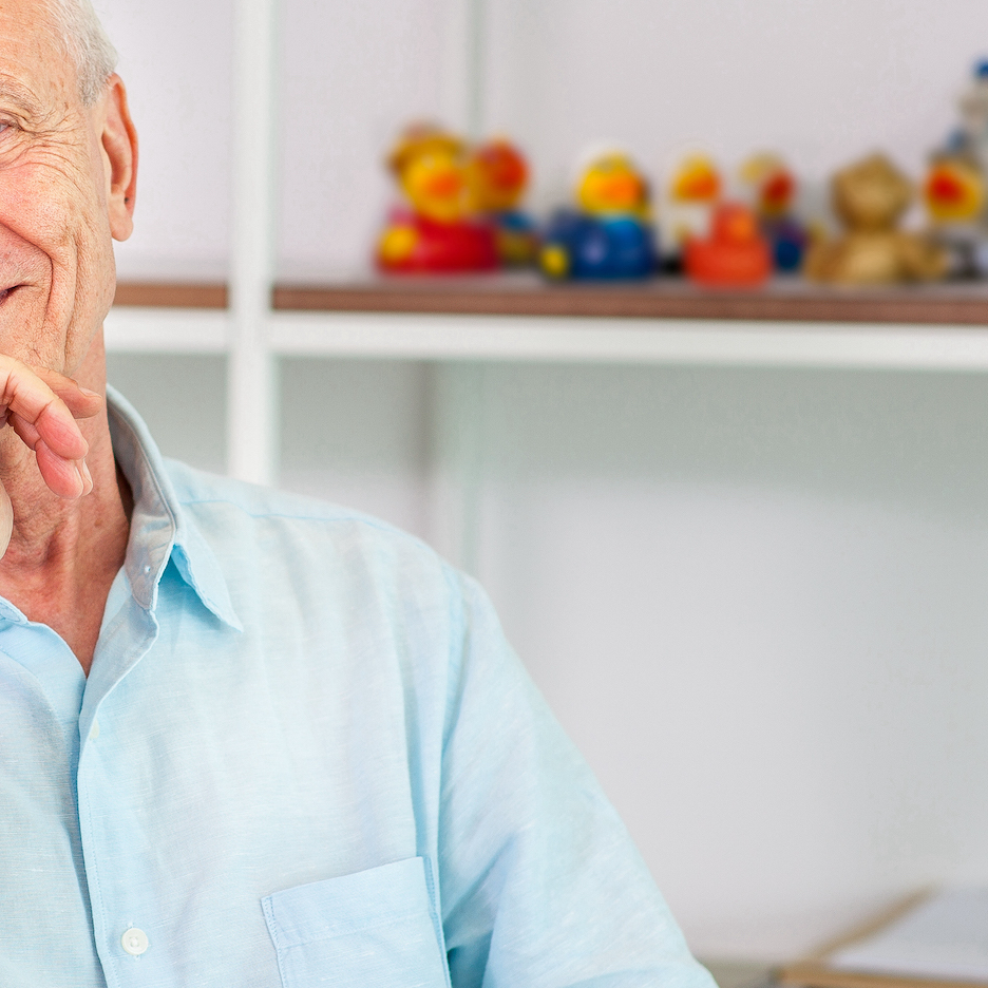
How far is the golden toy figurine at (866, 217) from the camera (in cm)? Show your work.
Edge pixels: (805, 261), (944, 262)
Physical size: about 7.1 cm
Apparent size = sqrt((944 - 805)^2 + (262 - 261)^2) = 139 px
Focal length: about 4390 px
Distance from the camera = focal length * physical size / apparent size = 4390 * 7.1 / 139 = 224.2 cm
